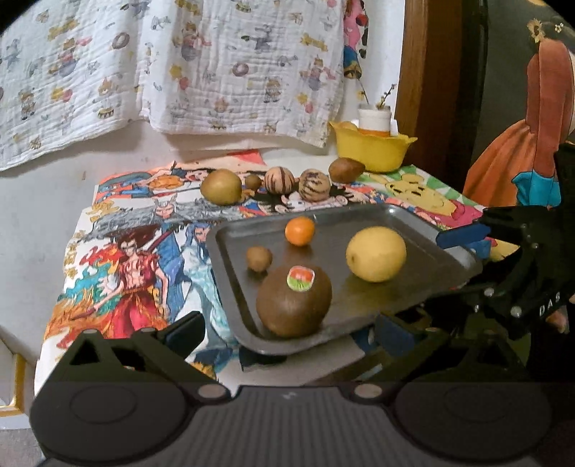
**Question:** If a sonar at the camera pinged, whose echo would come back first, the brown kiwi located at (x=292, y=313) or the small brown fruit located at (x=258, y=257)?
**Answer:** The brown kiwi

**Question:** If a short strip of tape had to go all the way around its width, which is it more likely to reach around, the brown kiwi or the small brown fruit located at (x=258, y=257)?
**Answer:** The small brown fruit

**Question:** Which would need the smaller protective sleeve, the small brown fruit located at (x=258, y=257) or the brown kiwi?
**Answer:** The small brown fruit

